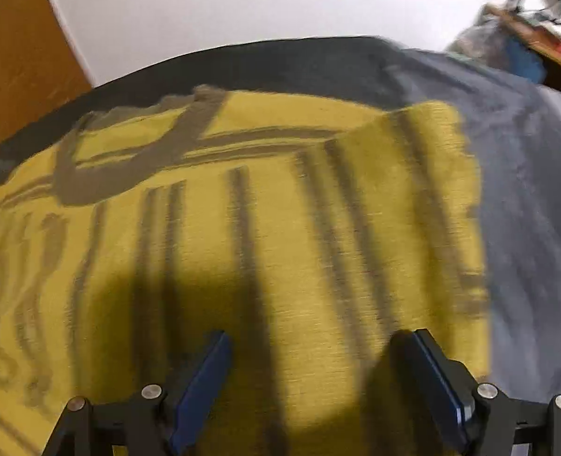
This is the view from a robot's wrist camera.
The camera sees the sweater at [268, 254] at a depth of 5.3 in.
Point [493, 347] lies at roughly 4.3 in from the camera.
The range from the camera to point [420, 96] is 7.8 in.
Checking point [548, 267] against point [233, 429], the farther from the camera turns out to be point [548, 267].
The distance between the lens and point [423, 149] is 5.0 in.
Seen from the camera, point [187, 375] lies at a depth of 3.2 in.
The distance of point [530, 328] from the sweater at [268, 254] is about 6.0 in.
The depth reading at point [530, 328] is 4.2 in.
